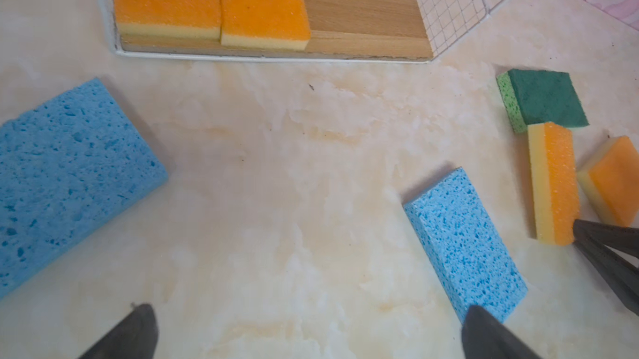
(1) Is the green sponge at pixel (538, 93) lost if only the right half of the frame is kept?
Solution: no
(2) Was the camera aimed too far left to have the green sponge centred?
Solution: yes
